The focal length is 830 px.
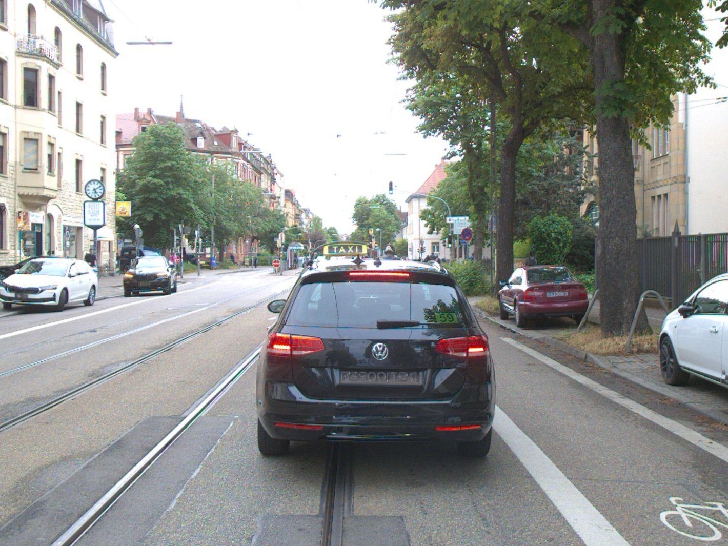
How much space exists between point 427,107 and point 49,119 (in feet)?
71.3

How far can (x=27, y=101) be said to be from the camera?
4538 centimetres

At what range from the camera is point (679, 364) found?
10407 mm

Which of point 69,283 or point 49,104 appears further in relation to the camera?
point 49,104

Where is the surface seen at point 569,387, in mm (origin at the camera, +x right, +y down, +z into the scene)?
(2575, 1373, 10362)

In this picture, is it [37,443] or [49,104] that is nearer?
[37,443]

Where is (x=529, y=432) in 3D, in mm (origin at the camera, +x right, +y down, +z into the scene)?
(1499, 1374, 7480)

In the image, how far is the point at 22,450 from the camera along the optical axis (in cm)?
665

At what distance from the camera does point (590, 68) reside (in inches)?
572

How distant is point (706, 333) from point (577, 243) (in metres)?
34.4

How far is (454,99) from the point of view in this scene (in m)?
33.3

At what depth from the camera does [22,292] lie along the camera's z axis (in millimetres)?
24380

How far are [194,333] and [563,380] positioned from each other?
8430 mm

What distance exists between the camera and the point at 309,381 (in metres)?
5.62

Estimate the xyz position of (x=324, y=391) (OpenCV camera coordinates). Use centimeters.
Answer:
(-26, 75, 554)

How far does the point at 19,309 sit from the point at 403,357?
21.7m

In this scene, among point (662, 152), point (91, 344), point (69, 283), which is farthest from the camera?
point (662, 152)

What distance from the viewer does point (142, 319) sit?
21.0 metres

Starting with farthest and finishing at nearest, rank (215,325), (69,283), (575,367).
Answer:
(69,283)
(215,325)
(575,367)

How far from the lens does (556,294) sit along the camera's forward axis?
19.3 meters

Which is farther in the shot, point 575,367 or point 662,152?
point 662,152

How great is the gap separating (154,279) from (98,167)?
23133 millimetres

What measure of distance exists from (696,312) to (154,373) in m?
6.89
